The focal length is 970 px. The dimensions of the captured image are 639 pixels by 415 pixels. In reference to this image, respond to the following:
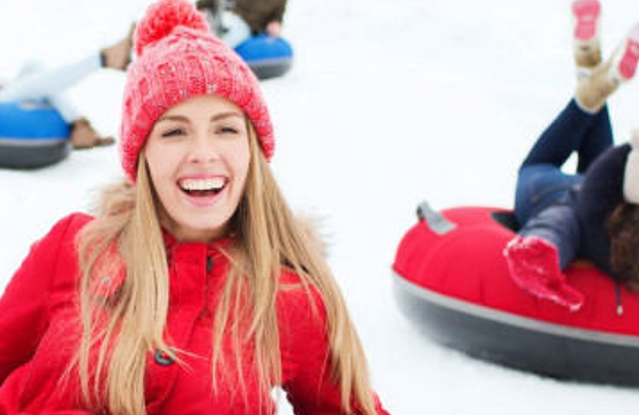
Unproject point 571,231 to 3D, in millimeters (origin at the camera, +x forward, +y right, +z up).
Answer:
(3176, 780, -70)

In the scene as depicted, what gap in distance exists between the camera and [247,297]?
1.77m

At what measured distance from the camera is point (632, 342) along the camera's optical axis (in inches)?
124

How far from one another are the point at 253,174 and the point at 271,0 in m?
6.59

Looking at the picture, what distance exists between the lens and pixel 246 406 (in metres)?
1.73

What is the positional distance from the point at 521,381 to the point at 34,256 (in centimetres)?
192

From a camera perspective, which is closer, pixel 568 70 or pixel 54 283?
pixel 54 283

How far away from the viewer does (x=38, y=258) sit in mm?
1838

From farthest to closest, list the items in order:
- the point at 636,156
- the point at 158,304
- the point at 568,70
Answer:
1. the point at 568,70
2. the point at 636,156
3. the point at 158,304

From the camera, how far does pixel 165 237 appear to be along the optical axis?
1833mm

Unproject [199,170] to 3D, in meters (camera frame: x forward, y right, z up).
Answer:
(1.77, -0.22, 0.07)

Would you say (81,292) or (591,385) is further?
(591,385)

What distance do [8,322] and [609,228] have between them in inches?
78.3

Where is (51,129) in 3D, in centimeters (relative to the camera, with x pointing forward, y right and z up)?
(549, -155, 44)

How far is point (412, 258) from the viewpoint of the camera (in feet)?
11.6

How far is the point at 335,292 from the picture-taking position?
1.86m

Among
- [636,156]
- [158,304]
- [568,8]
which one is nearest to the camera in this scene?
[158,304]

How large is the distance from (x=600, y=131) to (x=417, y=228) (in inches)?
40.0

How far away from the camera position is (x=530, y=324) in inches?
127

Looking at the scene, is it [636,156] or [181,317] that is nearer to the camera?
[181,317]

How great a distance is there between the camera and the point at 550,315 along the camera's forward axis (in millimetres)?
3192

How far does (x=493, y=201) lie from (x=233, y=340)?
3751 millimetres

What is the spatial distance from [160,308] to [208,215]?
7.4 inches
